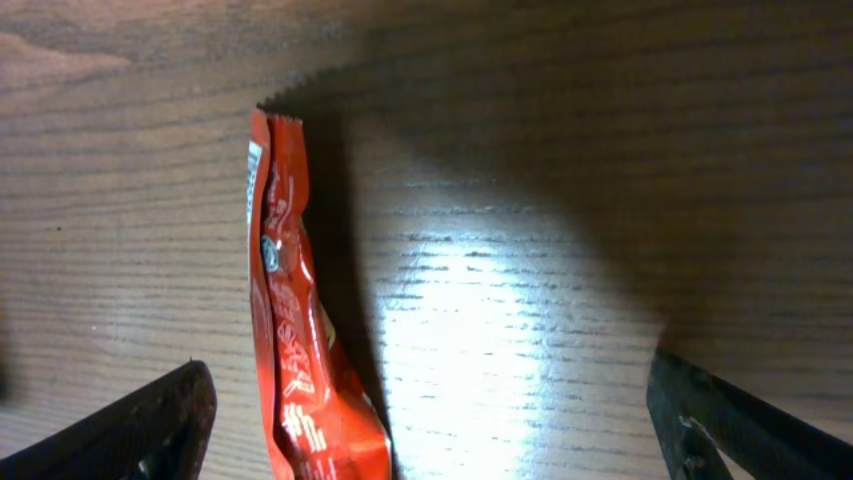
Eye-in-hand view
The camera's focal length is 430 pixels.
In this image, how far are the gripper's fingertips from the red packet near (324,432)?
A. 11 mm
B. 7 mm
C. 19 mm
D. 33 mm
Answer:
D. 33 mm
